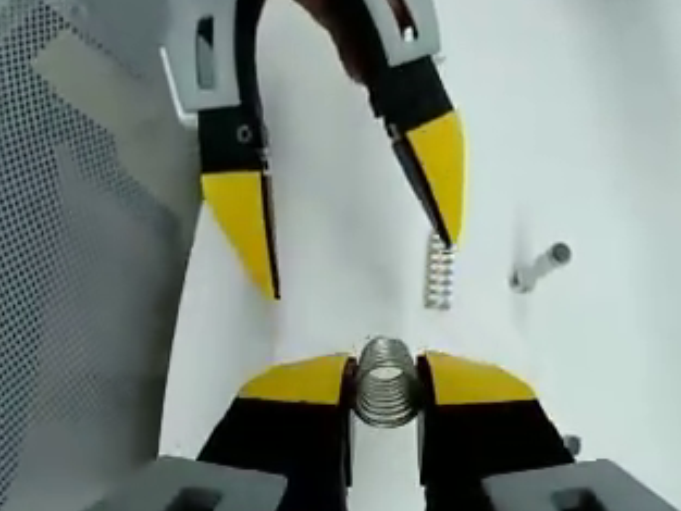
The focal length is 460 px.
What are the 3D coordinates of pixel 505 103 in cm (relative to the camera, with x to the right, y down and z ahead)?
(11.9, -10.6, 30.3)

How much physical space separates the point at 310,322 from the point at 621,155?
0.249m

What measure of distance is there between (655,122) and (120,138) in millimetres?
398

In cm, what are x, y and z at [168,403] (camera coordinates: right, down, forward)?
(-9.8, 8.9, 24.6)

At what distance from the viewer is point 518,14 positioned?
33.2cm

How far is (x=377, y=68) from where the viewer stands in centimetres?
15.1

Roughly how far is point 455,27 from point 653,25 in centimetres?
21.9

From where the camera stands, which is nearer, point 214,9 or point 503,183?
point 214,9

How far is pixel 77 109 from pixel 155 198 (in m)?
0.094

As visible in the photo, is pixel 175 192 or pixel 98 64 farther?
pixel 175 192

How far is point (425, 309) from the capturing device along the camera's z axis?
261 millimetres

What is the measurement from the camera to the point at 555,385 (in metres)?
0.245

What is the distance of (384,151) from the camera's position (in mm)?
292

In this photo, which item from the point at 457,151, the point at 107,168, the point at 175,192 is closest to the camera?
the point at 457,151

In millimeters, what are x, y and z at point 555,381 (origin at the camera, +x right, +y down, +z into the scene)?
(123, 79, 246)

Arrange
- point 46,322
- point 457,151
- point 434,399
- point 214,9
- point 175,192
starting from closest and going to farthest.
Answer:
point 434,399, point 214,9, point 457,151, point 46,322, point 175,192

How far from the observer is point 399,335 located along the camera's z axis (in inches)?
10.11

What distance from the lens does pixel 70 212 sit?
23.3 cm

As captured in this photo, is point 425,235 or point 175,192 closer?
point 425,235

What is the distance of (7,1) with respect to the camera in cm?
15.7

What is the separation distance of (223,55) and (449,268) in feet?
0.588

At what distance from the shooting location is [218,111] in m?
0.144
